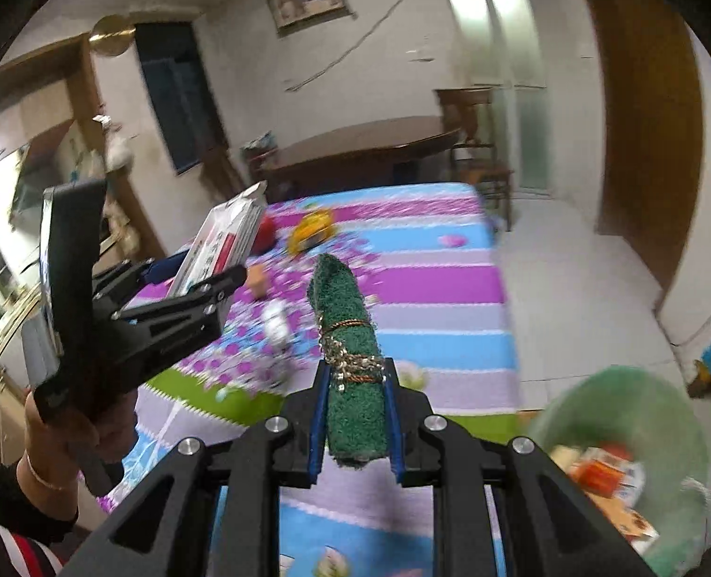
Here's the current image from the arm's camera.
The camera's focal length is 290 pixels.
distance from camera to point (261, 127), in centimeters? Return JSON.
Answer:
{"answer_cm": 219.4}
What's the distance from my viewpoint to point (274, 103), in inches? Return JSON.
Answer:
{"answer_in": 80.3}
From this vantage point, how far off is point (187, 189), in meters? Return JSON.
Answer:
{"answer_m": 1.659}
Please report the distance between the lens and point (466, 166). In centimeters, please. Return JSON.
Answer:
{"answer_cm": 164.0}
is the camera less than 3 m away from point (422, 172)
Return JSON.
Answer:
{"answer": true}
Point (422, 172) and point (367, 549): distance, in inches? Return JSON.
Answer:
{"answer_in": 76.5}
